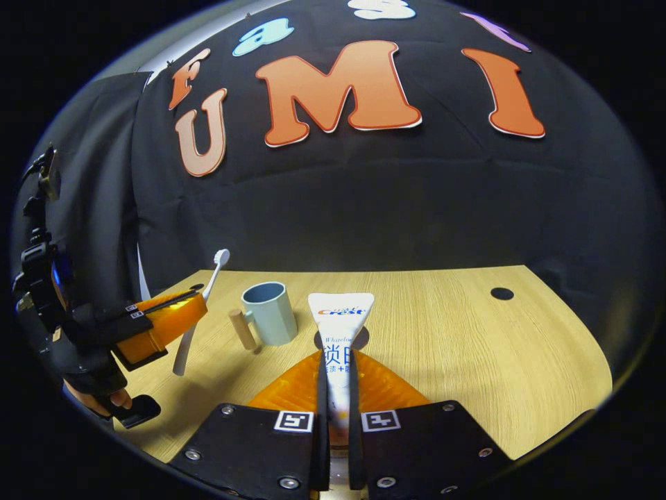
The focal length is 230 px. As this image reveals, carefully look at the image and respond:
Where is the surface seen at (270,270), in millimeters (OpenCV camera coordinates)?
(-194, 72, 672)

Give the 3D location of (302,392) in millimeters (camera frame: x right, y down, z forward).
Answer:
(-15, 76, 84)

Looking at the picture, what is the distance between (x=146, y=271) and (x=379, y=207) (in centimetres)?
99.2

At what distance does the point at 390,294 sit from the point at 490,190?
338 millimetres

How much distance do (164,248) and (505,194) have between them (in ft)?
3.732

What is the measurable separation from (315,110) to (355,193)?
0.243m

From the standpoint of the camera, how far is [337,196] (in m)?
0.499

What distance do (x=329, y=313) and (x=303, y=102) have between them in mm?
509

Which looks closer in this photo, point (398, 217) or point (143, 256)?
point (398, 217)

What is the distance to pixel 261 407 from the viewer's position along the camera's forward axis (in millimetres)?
67

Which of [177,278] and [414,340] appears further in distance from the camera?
[177,278]

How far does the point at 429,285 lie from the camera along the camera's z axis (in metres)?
0.453

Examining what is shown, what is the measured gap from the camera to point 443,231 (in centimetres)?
45.6

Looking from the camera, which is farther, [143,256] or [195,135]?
[143,256]

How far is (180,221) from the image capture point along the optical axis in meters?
0.724

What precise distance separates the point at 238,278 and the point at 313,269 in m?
0.246

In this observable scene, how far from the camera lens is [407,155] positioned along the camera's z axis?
1.317 ft

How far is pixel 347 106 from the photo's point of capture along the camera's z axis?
384mm

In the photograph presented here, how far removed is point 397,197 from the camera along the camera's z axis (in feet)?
1.494

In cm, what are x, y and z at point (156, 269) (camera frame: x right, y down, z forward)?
(-76.9, 9.0, 73.8)

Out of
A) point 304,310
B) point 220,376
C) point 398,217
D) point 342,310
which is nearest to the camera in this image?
point 342,310

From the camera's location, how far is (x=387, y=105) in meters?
0.356

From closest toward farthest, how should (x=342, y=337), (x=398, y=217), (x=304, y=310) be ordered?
(x=342, y=337), (x=304, y=310), (x=398, y=217)
